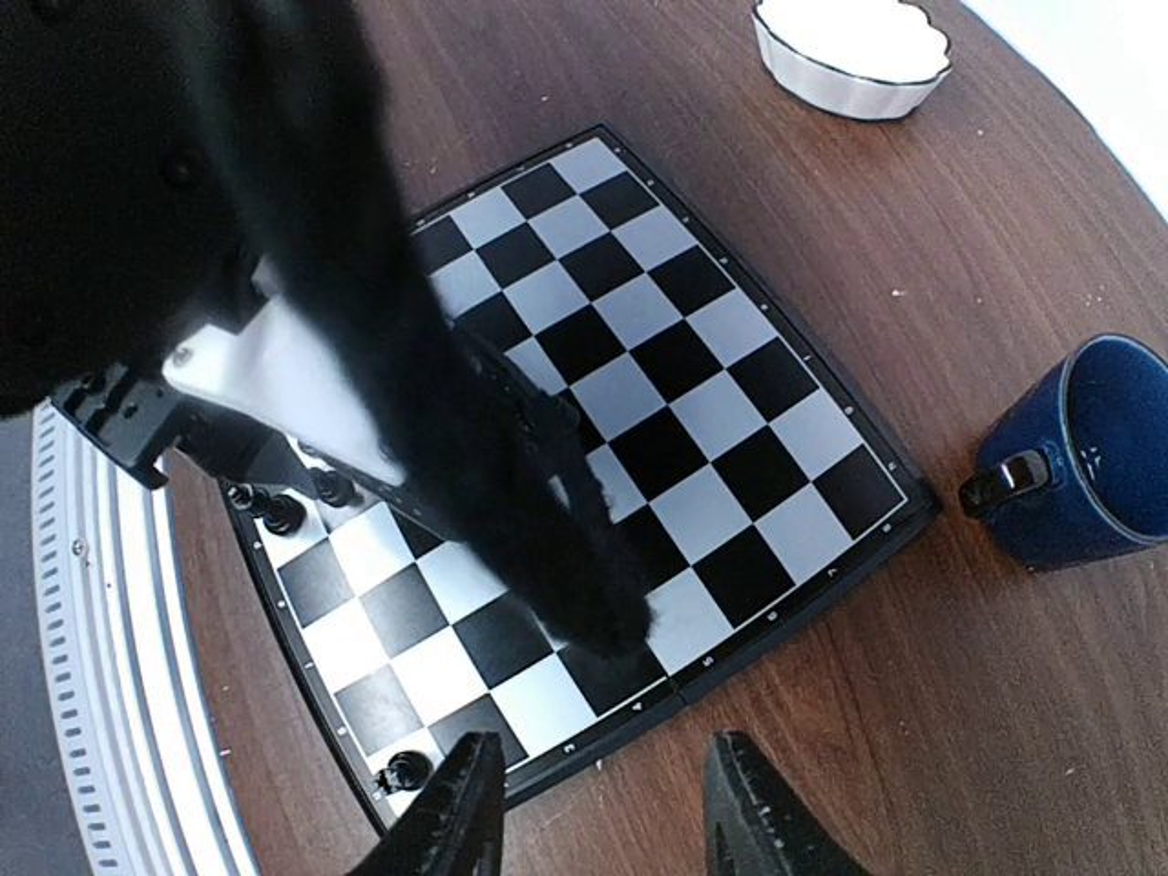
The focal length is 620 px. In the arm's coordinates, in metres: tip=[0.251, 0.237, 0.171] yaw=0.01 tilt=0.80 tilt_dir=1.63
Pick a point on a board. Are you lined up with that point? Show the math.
Board: pixel (760, 491)
Spot straight below the gripper: (622, 712)
Error right in the picture ≈ 0.059 m
Error up in the picture ≈ 0.087 m
Picture right, in the arm's axes = (cos(yaw), sin(yaw)) = (cos(0.01), sin(0.01)) = (1.000, 0.010)
Picture up, in the arm's axes = (-sin(yaw), cos(yaw)) = (-0.010, 1.000)
Move = error right × picture right + error up × picture up = 0.059 × (1.000, 0.010) + 0.087 × (-0.010, 1.000) = (0.058, 0.088) m
New position = tip + move = (0.251, 0.237) + (0.058, 0.088) = (0.309, 0.325) m
Distance to move = √(0.058² + 0.088²) = 0.105 m
Lined up (within 0.02 m)? 0.105 ≥ 0.02, so no
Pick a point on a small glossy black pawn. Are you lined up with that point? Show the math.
Small glossy black pawn: pixel (281, 511)
Spot straight below the gripper: (622, 712)
Error right in the picture ≈ -0.149 m
Error up in the picture ≈ 0.079 m
Picture right, in the arm's axes = (cos(yaw), sin(yaw)) = (cos(0.01), sin(0.01)) = (1.000, 0.010)
Picture up, in the arm's axes = (-sin(yaw), cos(yaw)) = (-0.010, 1.000)
Move = error right × picture right + error up × picture up = -0.149 × (1.000, 0.010) + 0.079 × (-0.010, 1.000) = (-0.150, 0.078) m
New position = tip + move = (0.251, 0.237) + (-0.150, 0.078) = (0.101, 0.315) m
Distance to move = √((-0.150)² + 0.078²) = 0.169 m
Lined up (within 0.02 m)? 0.169 ≥ 0.02, so no
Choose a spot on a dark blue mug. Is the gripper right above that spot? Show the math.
Dark blue mug: pixel (1068, 488)
Spot straight below the gripper: (622, 712)
Error right in the picture ≈ 0.169 m
Error up in the picture ≈ 0.064 m
Picture right, in the arm's axes = (cos(yaw), sin(yaw)) = (cos(0.01), sin(0.01)) = (1.000, 0.010)
Picture up, in the arm's axes = (-sin(yaw), cos(yaw)) = (-0.010, 1.000)
Move = error right × picture right + error up × picture up = 0.169 × (1.000, 0.010) + 0.064 × (-0.010, 1.000) = (0.168, 0.066) m
New position = tip + move = (0.251, 0.237) + (0.168, 0.066) = (0.419, 0.303) m
Distance to move = √(0.168² + 0.066²) = 0.180 m
Lined up (within 0.02 m)? 0.180 ≥ 0.02, so no
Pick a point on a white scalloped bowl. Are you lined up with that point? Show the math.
White scalloped bowl: pixel (869, 99)
Spot straight below the gripper: (622, 712)
Error right in the picture ≈ 0.164 m
Error up in the picture ≈ 0.327 m
Picture right, in the arm's axes = (cos(yaw), sin(yaw)) = (cos(0.01), sin(0.01)) = (1.000, 0.010)
Picture up, in the arm's axes = (-sin(yaw), cos(yaw)) = (-0.010, 1.000)
Move = error right × picture right + error up × picture up = 0.164 × (1.000, 0.010) + 0.327 × (-0.010, 1.000) = (0.161, 0.329) m
New position = tip + move = (0.251, 0.237) + (0.161, 0.329) = (0.412, 0.566) m
Distance to move = √(0.161² + 0.329²) = 0.366 m
Lined up (within 0.02 m)? 0.366 ≥ 0.02, so no
